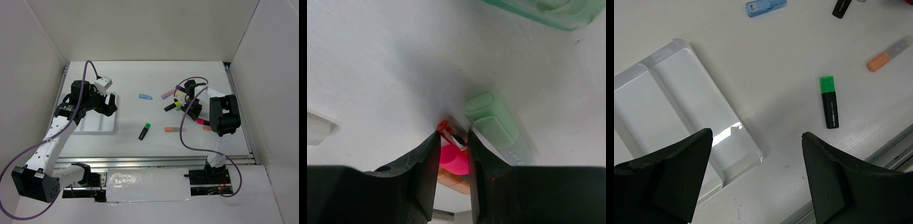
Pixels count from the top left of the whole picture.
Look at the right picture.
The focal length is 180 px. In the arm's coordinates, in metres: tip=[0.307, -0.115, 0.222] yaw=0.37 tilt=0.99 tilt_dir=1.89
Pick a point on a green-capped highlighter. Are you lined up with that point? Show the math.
Green-capped highlighter: at (829, 103)
Spot straight below the gripper: (752, 133)
Gap right in the image: about 0.148 m
Gap up in the image: about 0.059 m
Image right, in the arm's axes = (cos(yaw), sin(yaw)) = (cos(0.37), sin(0.37)) = (0.932, 0.362)
Image up, in the arm's axes = (-sin(yaw), cos(yaw)) = (-0.362, 0.932)
Move = gap right * image right + gap up * image up = 0.148 * (0.932, 0.362) + 0.059 * (-0.362, 0.932) = (0.117, 0.109) m
Goal = tip + move = (0.307, -0.115) + (0.117, 0.109) = (0.424, -0.006) m
Distance to move = sqrt(0.117^2 + 0.109^2) = 0.160 m
Lined up (within 0.02 m)? 0.160 >= 0.02, so no
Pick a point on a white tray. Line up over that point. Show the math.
White tray: at (675, 88)
Spot straight below the gripper: (752, 133)
Gap right in the image: about -0.148 m
Gap up in the image: about 0.083 m
Image right, in the arm's axes = (cos(yaw), sin(yaw)) = (cos(0.37), sin(0.37)) = (0.932, 0.362)
Image up, in the arm's axes = (-sin(yaw), cos(yaw)) = (-0.362, 0.932)
Move = gap right * image right + gap up * image up = -0.148 * (0.932, 0.362) + 0.083 * (-0.362, 0.932) = (-0.168, 0.024) m
Goal = tip + move = (0.307, -0.115) + (-0.168, 0.024) = (0.139, -0.091) m
Distance to move = sqrt((-0.168)^2 + 0.024^2) = 0.170 m
Lined up to begin with (within 0.02 m)? 0.170 >= 0.02, so no
